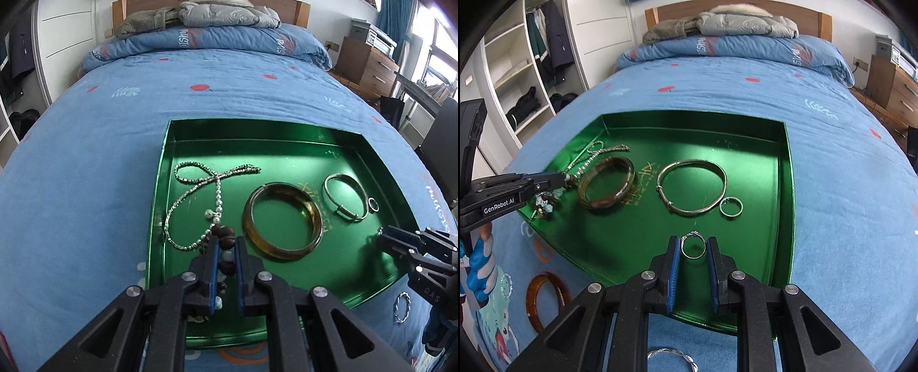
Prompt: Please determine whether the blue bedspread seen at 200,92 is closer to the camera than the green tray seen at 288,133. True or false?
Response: False

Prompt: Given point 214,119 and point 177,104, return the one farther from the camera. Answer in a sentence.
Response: Point 177,104 is further.

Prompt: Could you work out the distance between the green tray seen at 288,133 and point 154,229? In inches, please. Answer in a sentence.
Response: It comes to 8.0 inches.

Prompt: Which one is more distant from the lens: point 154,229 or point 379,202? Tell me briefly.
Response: Looks like point 379,202.

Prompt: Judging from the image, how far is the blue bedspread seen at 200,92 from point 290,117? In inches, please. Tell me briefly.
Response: Around 7.3 inches, point to point.

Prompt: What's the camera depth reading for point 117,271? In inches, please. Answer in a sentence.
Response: Point 117,271 sits about 4.6 inches away.

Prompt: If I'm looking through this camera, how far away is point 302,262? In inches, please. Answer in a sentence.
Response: It's roughly 5.4 inches from the lens.

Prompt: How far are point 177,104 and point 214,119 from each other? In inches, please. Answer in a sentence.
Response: The distance is about 5.1 inches.

